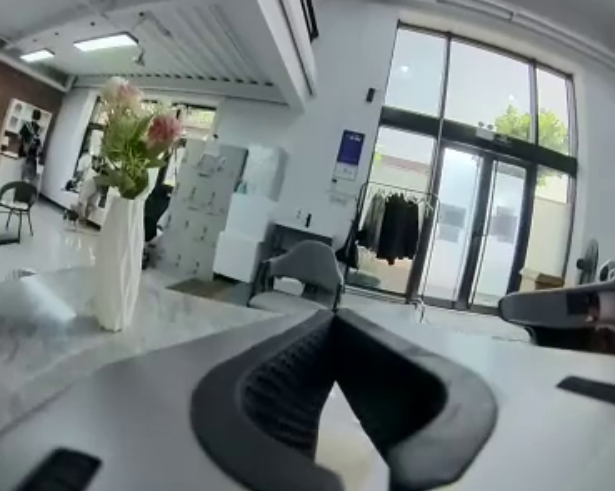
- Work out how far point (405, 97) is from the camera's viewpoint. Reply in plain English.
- About 3.13 m.
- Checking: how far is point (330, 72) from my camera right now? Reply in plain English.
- It's roughly 3.07 m from the lens.
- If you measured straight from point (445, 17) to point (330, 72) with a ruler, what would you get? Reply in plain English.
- Estimated: 2.20 m.
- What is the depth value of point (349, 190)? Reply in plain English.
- 3.19 m.
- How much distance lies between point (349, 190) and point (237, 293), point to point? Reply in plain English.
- Best guess: 1.85 m.
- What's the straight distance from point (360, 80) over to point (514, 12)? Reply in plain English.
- About 2.93 m, straight-line.
